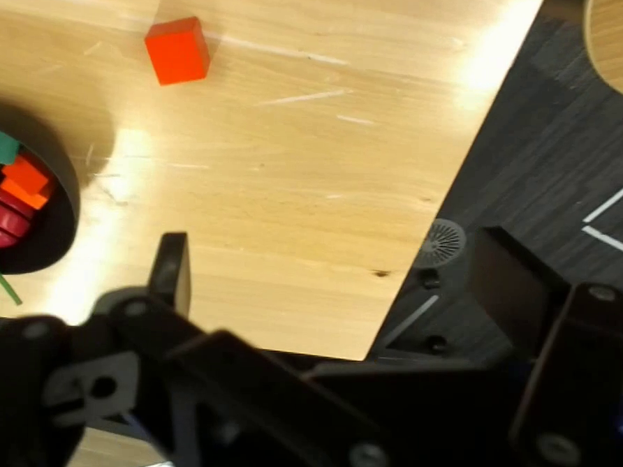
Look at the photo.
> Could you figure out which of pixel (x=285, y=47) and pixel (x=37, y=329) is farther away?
pixel (x=285, y=47)
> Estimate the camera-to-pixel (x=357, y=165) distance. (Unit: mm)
460 millimetres
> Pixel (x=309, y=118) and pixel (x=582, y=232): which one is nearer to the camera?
pixel (x=309, y=118)
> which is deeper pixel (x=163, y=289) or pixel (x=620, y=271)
pixel (x=620, y=271)
